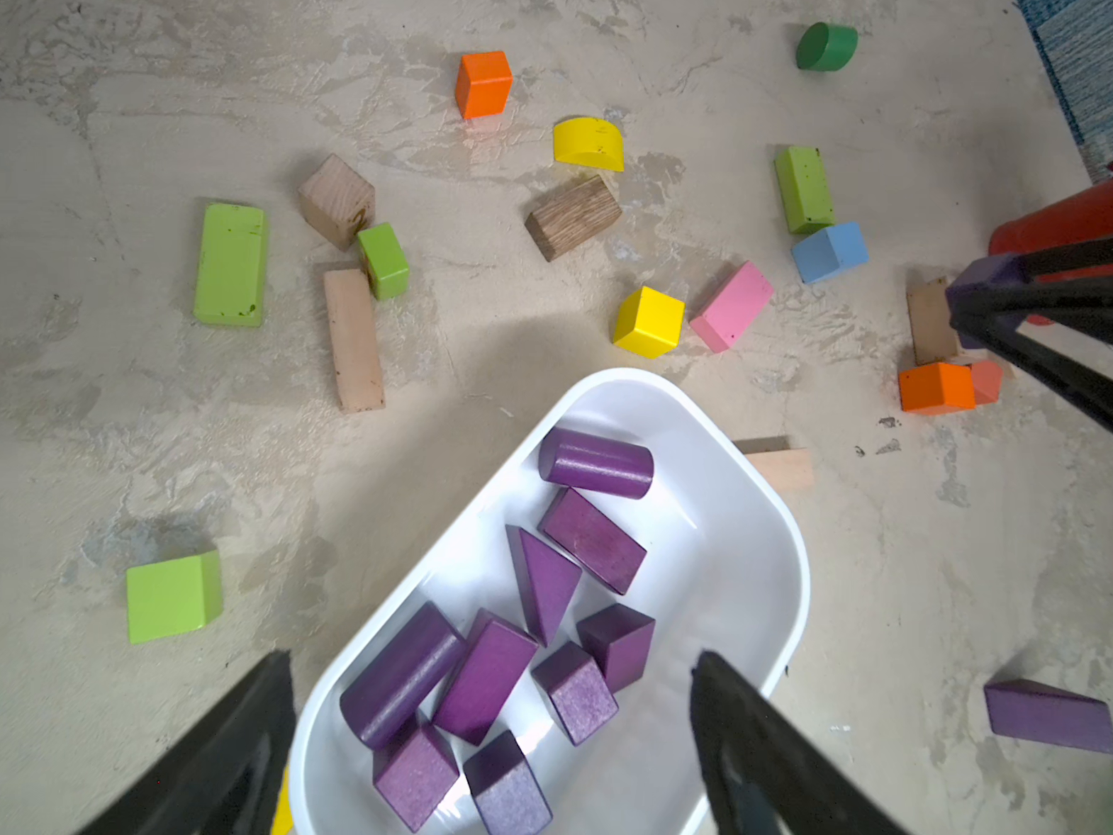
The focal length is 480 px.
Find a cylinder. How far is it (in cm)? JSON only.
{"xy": [581, 461], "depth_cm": 25.8}
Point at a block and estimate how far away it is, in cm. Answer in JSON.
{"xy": [174, 597], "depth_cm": 20.6}
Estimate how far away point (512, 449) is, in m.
0.281
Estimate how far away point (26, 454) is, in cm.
22.7
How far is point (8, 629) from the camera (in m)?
0.214
